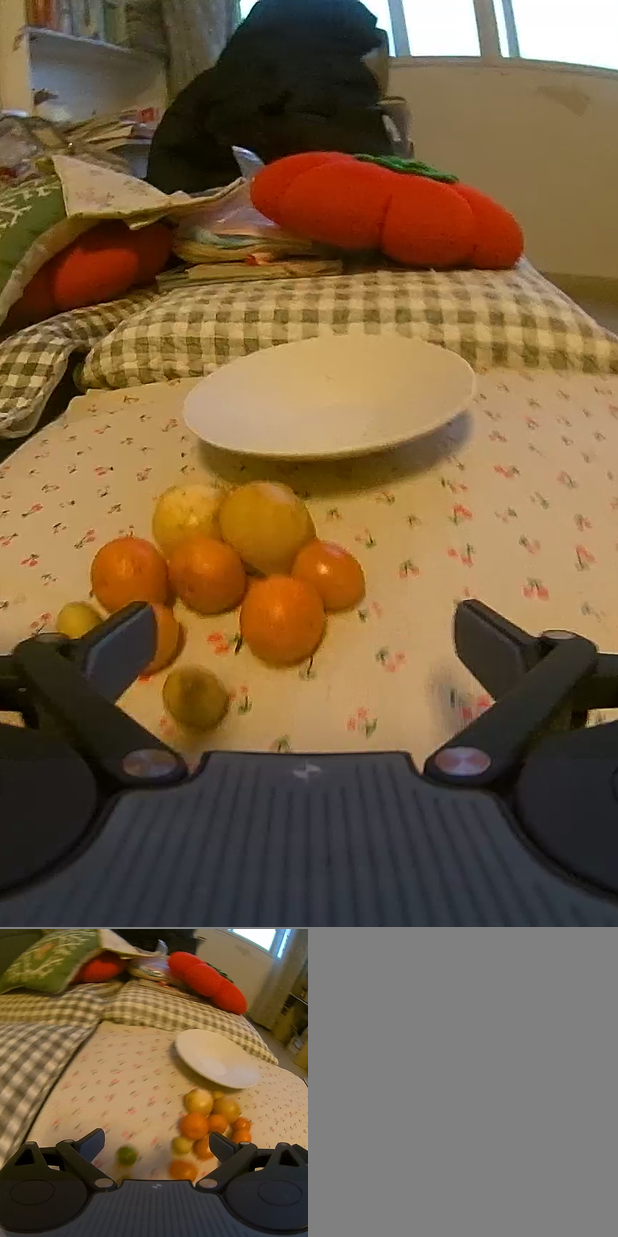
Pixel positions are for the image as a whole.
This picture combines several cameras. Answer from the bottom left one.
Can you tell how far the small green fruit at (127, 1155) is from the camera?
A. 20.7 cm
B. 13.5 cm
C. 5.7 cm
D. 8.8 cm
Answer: A
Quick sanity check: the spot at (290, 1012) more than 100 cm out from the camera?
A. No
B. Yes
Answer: B
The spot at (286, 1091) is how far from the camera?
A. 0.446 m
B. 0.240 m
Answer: A
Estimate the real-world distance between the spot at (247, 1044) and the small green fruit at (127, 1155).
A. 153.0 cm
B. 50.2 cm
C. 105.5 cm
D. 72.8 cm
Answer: B
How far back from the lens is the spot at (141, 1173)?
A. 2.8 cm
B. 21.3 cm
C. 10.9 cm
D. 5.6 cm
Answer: B
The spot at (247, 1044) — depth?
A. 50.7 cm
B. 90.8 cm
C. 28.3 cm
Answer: A
